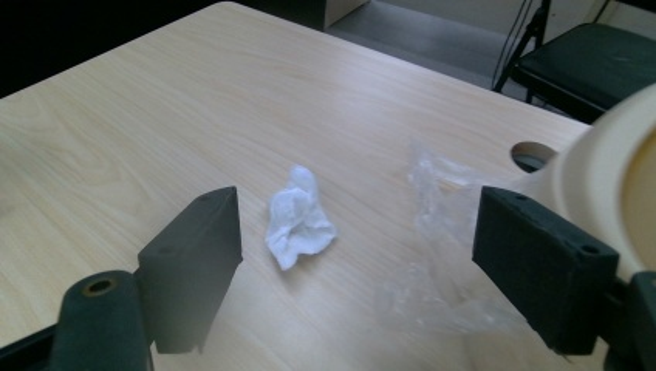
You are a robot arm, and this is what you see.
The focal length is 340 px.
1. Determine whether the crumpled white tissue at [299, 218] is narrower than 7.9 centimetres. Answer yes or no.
yes
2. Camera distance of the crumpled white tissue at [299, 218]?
about 26.8 centimetres
